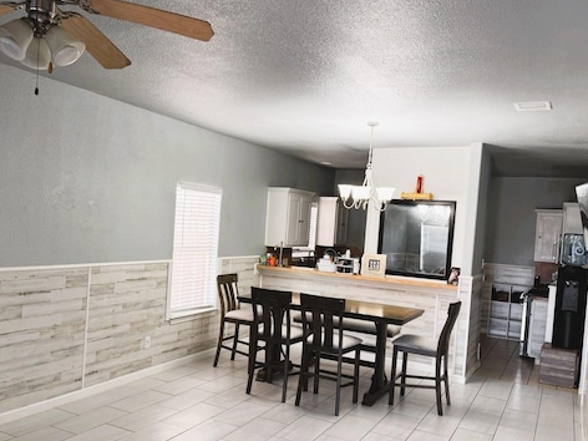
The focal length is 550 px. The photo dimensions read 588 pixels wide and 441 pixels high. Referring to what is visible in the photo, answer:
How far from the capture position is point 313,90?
4206mm

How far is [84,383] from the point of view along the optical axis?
4748 millimetres

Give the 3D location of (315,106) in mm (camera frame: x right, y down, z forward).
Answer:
(180, -965, 4768)

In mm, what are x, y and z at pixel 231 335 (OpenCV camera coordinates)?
(-796, 1456, 6890)

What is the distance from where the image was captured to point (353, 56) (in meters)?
3.33

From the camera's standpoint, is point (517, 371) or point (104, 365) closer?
point (104, 365)

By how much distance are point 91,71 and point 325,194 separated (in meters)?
6.17

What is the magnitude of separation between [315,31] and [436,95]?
1560 mm

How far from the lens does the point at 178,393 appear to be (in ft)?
16.6

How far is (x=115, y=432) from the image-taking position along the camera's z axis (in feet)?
13.2

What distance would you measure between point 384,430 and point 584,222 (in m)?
3.09

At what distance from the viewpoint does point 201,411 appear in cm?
459

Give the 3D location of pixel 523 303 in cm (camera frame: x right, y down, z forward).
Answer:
(338, 123, 834)

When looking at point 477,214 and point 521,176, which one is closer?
point 477,214

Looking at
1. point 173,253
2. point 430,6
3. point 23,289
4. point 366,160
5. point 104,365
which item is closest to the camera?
point 430,6

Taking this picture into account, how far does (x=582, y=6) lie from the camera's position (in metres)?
2.47

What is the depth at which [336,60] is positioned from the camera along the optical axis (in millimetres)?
3421

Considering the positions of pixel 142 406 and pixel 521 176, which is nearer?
pixel 142 406

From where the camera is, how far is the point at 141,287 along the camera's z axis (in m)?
5.37

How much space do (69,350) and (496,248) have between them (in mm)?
7092

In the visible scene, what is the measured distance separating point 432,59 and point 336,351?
107 inches

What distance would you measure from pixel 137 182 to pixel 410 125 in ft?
8.79

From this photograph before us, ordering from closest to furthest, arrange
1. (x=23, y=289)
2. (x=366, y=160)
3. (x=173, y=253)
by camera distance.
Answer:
(x=23, y=289)
(x=173, y=253)
(x=366, y=160)
